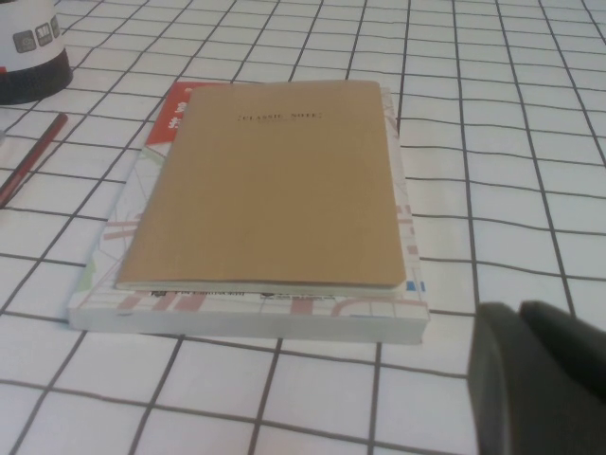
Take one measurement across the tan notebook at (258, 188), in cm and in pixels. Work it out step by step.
Actual size ~ 14.3 cm
Edges: (154, 188), (392, 188)
Apparent size = 392 - 154 = 238 px
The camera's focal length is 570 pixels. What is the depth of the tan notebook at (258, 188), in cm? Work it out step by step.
Distance from the camera = focal length * actual size / apparent size = 570 * 14.3 / 238 = 34.2 cm
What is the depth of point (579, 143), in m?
0.43
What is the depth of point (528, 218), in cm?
36.3
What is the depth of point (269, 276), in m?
0.28
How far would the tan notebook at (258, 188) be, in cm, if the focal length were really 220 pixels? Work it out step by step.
Distance from the camera = focal length * actual size / apparent size = 220 * 14.3 / 238 = 13.2 cm
